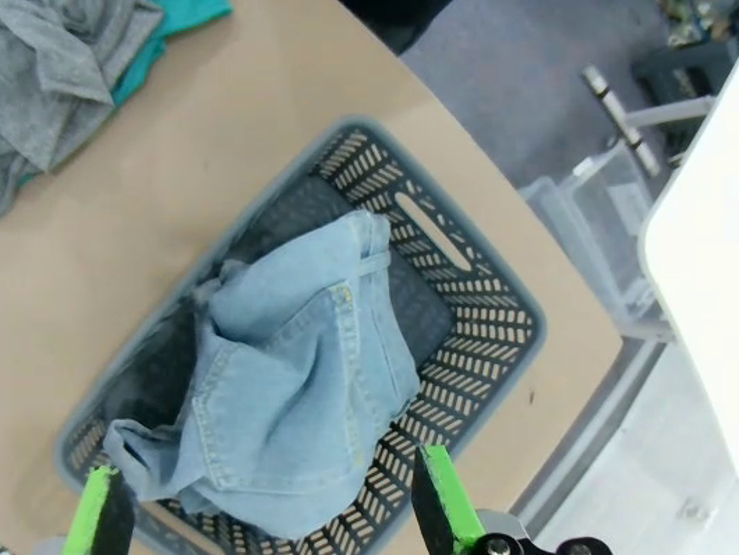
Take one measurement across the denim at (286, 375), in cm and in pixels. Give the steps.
True size ≈ 26.3 cm
Edges: (201, 511), (385, 220)
Size in pixels = √((385 - 201)² + (511 - 220)²) = 344 px
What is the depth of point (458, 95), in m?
1.350
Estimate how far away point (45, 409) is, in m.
0.364
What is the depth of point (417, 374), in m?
0.420
